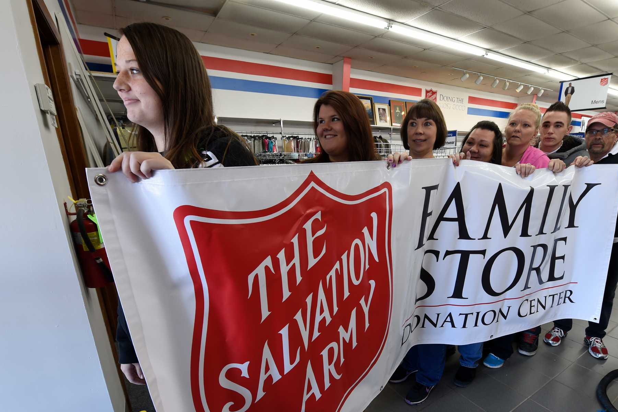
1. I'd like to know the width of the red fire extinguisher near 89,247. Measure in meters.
0.136 meters.
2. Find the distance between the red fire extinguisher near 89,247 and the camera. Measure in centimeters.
176.6 centimeters.
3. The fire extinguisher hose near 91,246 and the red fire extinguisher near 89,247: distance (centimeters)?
0.8 centimeters.
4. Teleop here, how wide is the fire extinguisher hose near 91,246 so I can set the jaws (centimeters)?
2.8 centimeters.
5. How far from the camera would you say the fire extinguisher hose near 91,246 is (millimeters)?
1764 millimeters.
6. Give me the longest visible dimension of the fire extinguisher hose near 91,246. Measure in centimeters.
36.8 centimeters.
